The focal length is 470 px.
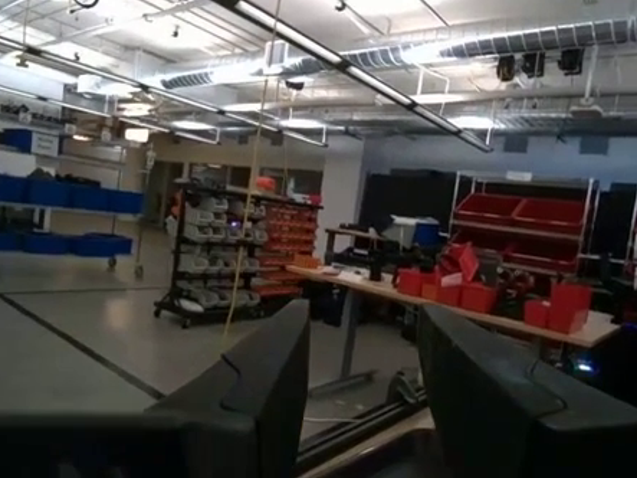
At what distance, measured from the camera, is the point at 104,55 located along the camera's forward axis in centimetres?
525.0

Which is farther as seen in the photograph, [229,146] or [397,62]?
[229,146]

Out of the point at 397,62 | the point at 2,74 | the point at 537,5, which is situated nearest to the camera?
the point at 537,5

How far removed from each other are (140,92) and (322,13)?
2719mm

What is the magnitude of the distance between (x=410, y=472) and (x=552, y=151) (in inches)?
188.68

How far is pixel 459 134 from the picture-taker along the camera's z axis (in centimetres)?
506.3

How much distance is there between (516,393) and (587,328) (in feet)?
7.43

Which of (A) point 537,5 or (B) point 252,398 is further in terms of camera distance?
(A) point 537,5

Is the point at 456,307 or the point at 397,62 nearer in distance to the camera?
the point at 456,307

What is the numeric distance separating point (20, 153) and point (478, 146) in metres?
4.73

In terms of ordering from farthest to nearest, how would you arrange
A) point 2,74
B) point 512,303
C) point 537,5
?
point 2,74 > point 537,5 > point 512,303

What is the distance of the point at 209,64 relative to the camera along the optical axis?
5013mm

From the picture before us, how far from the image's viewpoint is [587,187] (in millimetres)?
3219

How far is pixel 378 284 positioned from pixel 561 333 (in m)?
1.14

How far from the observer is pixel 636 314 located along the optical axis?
7.254ft

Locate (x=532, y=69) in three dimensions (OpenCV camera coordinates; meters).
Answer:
(1.749, -1.378, 3.755)

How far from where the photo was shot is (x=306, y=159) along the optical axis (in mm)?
5801

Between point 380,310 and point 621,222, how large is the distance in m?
2.23

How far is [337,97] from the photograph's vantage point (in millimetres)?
5361

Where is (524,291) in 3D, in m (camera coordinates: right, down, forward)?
(0.959, 0.245, 2.137)

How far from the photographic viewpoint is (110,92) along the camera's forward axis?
5.47 metres

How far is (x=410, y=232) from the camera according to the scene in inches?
152.15

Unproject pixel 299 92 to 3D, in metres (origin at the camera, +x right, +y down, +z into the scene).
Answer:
(-0.216, -1.712, 5.495)
